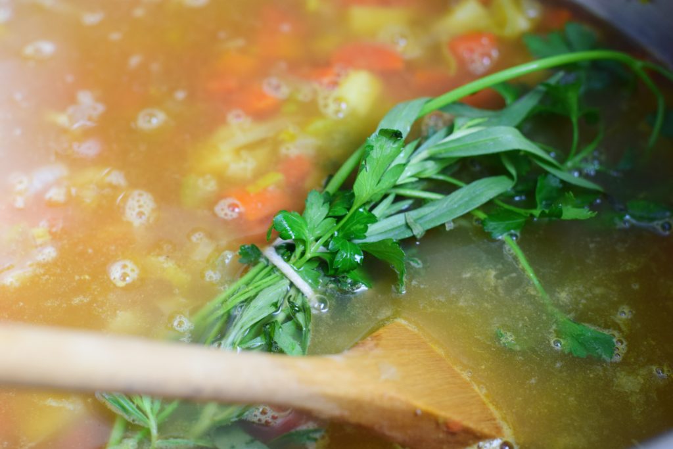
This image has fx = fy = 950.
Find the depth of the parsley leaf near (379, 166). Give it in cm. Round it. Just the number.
22
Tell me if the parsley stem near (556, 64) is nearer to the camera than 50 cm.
Yes
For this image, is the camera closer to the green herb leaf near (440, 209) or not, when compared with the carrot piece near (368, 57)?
Yes
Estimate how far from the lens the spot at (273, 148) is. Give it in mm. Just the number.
262
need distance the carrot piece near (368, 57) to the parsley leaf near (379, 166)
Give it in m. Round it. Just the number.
0.07
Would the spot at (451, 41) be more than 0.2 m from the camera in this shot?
Yes
